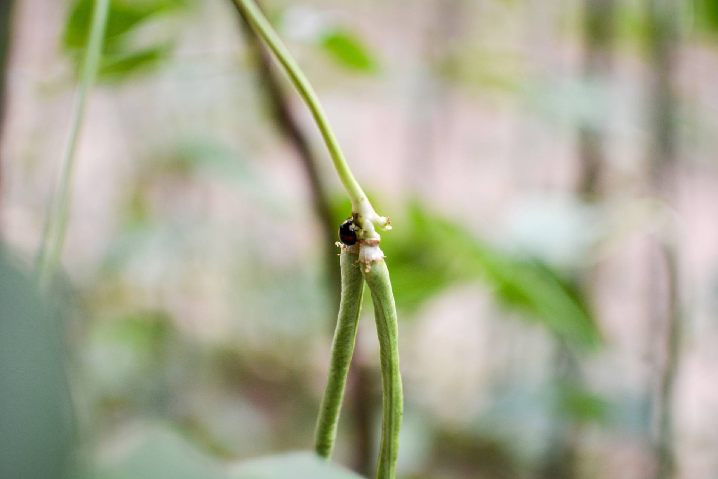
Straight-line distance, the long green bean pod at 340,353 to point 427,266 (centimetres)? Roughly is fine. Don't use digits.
thirty-two centimetres
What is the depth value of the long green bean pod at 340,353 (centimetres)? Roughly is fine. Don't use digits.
twenty-five centimetres
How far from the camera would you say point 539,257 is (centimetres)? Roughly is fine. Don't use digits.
fifty-two centimetres
